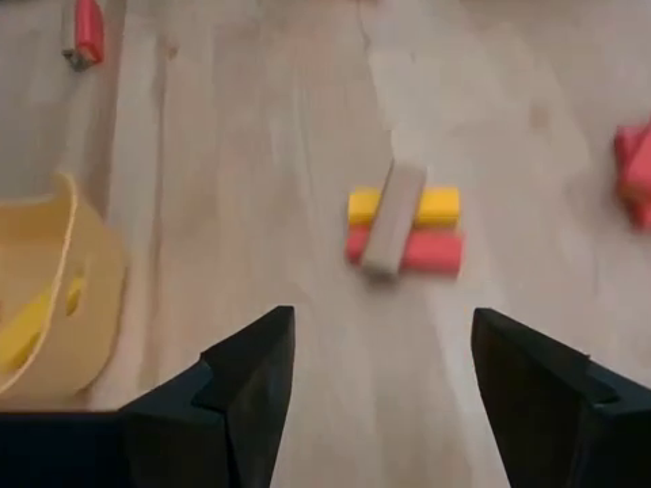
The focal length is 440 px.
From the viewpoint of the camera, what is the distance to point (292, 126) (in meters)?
0.36

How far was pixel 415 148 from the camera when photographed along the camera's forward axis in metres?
0.34

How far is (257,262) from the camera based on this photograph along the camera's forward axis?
317 millimetres

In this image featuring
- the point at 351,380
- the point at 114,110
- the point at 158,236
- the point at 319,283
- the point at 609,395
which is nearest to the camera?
the point at 609,395

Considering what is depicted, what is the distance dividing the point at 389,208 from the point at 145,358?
194mm

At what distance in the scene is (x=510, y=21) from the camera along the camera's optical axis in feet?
1.23

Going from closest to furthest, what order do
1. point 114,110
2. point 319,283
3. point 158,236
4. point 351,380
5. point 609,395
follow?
point 609,395, point 351,380, point 319,283, point 158,236, point 114,110

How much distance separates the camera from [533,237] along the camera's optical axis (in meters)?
0.29

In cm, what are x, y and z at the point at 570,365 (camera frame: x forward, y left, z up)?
(7.2, -4.1, -2.0)

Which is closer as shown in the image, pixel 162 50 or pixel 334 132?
pixel 334 132

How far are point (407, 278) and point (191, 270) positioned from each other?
0.16m

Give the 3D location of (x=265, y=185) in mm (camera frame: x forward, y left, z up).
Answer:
(345, 47, 46)

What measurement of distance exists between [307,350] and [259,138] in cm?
18.0

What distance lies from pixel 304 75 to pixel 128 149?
0.17 meters

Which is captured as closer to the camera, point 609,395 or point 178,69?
point 609,395

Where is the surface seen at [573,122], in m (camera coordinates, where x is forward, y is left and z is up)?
(0.323, -0.186, 0.091)

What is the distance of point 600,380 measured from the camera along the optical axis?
6.7cm

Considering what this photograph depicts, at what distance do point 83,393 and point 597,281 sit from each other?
346 mm

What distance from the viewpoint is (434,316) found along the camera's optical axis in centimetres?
28.0

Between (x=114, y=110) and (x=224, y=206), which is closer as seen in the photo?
(x=224, y=206)

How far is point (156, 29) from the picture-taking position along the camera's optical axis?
1.464ft

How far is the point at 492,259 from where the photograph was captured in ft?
0.95

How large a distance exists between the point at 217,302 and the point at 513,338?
0.25m
